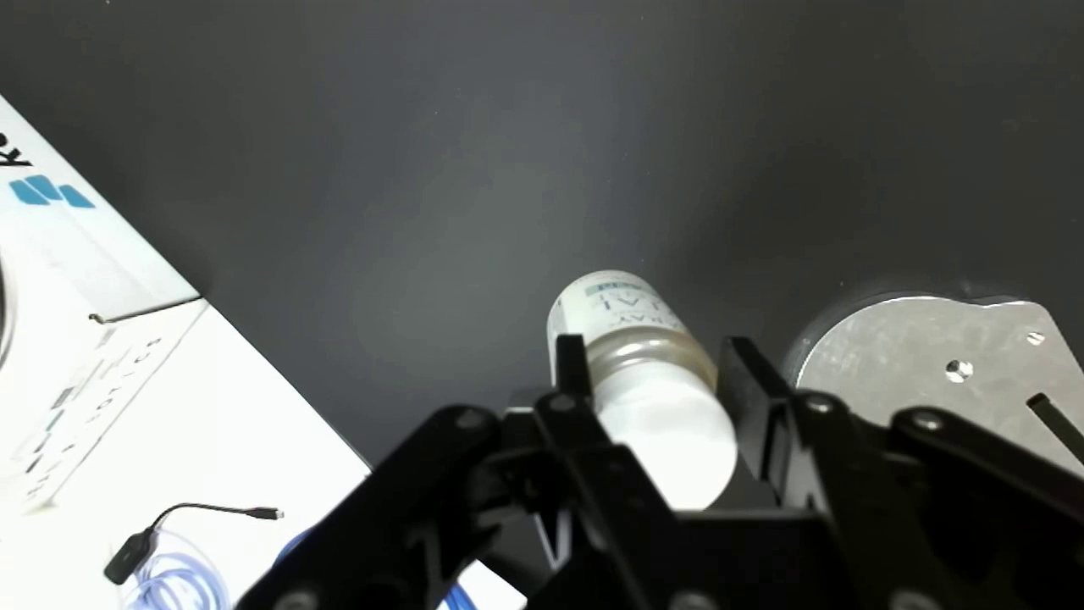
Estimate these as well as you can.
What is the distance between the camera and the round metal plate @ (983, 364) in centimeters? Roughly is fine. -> Its depth is about 39 cm.
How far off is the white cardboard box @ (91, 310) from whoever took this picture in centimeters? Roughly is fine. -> That's 43 cm.
